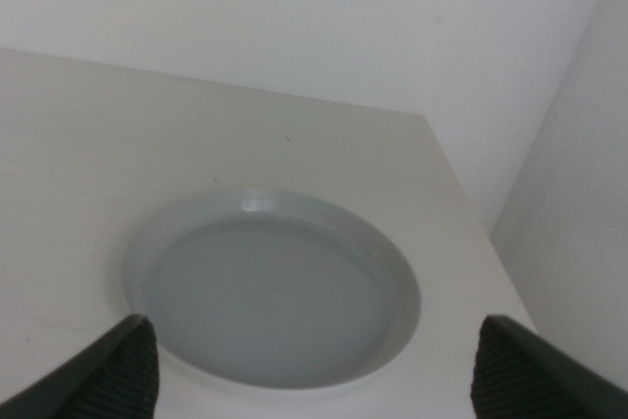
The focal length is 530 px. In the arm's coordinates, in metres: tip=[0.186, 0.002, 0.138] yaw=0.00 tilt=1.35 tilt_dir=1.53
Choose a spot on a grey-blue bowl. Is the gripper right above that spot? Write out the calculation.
Grey-blue bowl: at (271, 289)
Where the gripper would land: below the image
Error right in the image ~ 0.002 m
Error up in the image ~ 0.174 m
Image right, in the arm's axes = (cos(yaw), sin(yaw)) = (cos(0.00), sin(0.00)) = (1.000, 0.000)
Image up, in the arm's axes = (-sin(yaw), cos(yaw)) = (0.000, 1.000)
Move = error right * image right + error up * image up = 0.002 * (1.000, 0.000) + 0.174 * (0.000, 1.000) = (0.002, 0.174) m
Goal = tip + move = (0.186, 0.002) + (0.002, 0.174) = (0.188, 0.176) m
Distance to move = sqrt(0.002**2 + 0.174**2) = 0.174 m
Lined up (within 0.02 m)? 0.174 >= 0.02, so no
